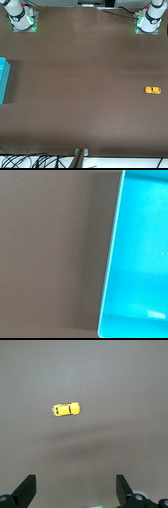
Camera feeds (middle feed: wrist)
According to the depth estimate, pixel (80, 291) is 23in from the camera.
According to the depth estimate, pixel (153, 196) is 21in from the camera.
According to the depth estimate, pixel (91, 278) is 22in from the camera.
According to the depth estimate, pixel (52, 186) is 21in from the camera.
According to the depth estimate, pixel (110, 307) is 23in from the camera.
